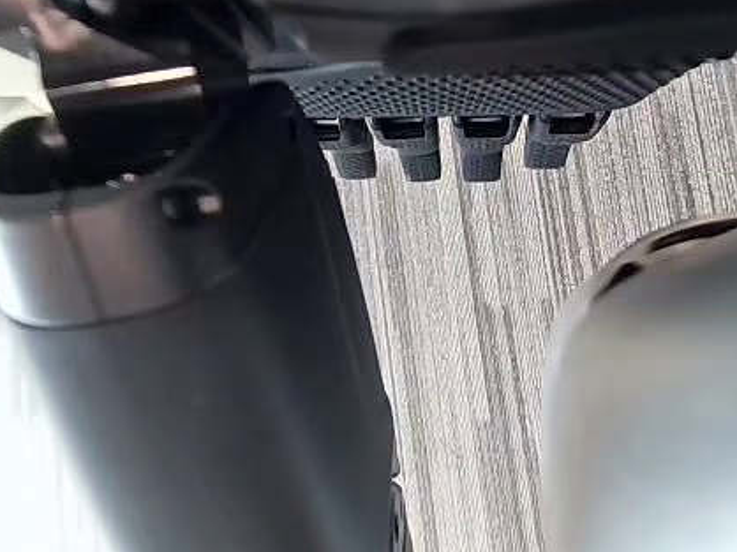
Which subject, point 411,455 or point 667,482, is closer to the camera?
point 667,482

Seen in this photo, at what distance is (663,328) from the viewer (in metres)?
0.077

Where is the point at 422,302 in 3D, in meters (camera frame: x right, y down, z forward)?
(0.074, 0.036, 0.717)

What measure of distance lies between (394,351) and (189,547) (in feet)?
2.278

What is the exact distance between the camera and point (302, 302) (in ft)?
0.189

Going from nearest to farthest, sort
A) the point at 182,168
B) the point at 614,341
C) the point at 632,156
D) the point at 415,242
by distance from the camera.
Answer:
the point at 182,168
the point at 614,341
the point at 632,156
the point at 415,242

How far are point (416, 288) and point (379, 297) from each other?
2.54 inches

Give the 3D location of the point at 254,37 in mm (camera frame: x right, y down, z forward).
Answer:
(-12, -24, 55)

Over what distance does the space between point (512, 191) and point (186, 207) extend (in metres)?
0.629

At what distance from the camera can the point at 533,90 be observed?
8.2 cm

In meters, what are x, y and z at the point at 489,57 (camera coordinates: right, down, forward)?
(0.013, -0.023, 0.055)

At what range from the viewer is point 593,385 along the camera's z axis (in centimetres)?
8.8

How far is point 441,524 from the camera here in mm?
695

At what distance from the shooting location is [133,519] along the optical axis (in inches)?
2.20

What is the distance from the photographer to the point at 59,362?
0.049m

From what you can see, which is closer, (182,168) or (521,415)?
(182,168)

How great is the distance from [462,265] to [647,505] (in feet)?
2.038

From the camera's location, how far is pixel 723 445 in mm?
59

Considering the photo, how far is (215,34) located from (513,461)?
66.1 cm

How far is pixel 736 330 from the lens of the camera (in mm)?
66

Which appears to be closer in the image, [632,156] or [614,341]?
[614,341]

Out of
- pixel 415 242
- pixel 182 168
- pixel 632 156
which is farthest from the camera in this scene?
pixel 415 242

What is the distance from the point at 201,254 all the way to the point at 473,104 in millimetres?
60
